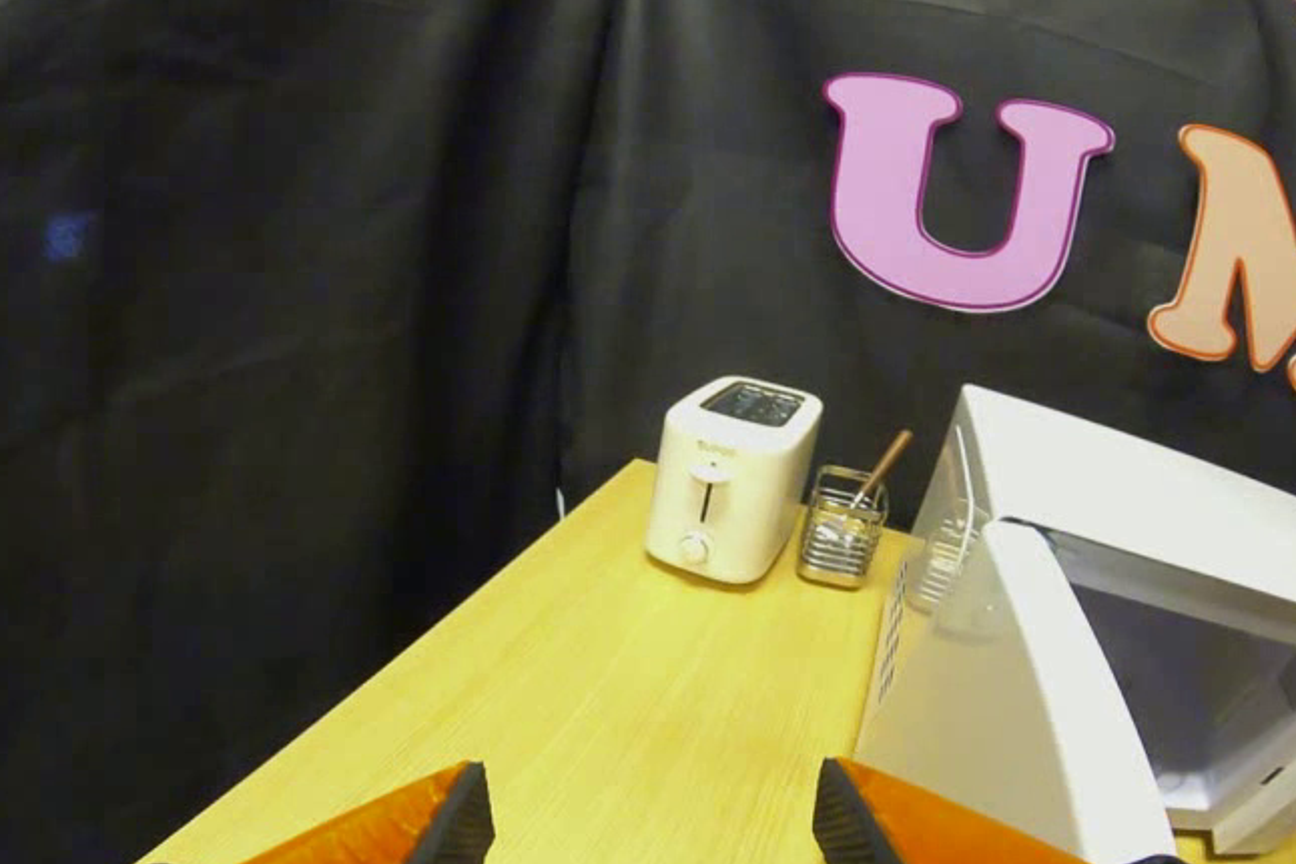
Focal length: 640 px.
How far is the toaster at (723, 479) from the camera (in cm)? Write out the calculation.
True span ~ 13.1 cm
Opposite edges: (658, 467), (800, 495)
Span in pixels = sqrt((800 - 658)**2 + (495 - 467)**2) = 145 px
Distance = focal length * true span / span in pixels = 640 * 13.1 / 145 = 57.8 cm
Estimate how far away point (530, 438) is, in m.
0.836
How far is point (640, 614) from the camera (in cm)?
53.5
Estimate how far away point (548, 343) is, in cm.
79.6
